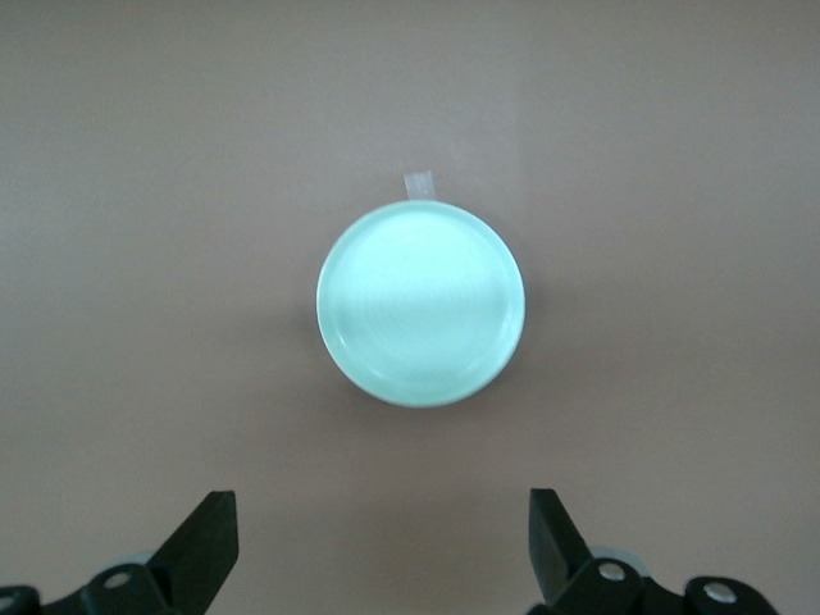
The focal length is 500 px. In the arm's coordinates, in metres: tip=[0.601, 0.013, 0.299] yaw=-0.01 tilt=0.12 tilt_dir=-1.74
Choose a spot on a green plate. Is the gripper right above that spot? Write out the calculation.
Green plate: at (419, 294)
Spot straight below the gripper: (408, 316)
Error right in the picture ~ 0.011 m
Error up in the picture ~ 0.020 m
Picture right, in the arm's axes = (cos(yaw), sin(yaw)) = (cos(-0.01), sin(-0.01)) = (1.000, -0.010)
Picture up, in the arm's axes = (-sin(yaw), cos(yaw)) = (0.010, 1.000)
Move = error right * picture right + error up * picture up = 0.011 * (1.000, -0.010) + 0.020 * (0.010, 1.000) = (0.011, 0.020) m
Goal = tip + move = (0.601, 0.013) + (0.011, 0.020) = (0.612, 0.033) m
Distance to move = sqrt(0.011**2 + 0.020**2) = 0.023 m
Lined up (within 0.02 m)? 0.023 >= 0.02, so no
